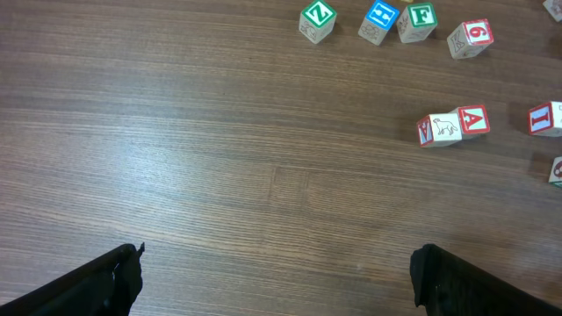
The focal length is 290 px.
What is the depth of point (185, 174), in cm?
31.4
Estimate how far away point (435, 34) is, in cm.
35.0
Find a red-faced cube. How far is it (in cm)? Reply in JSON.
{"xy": [545, 114], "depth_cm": 30.4}
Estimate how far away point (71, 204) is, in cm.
30.6
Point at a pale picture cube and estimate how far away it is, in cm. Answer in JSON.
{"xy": [383, 13], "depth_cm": 32.1}
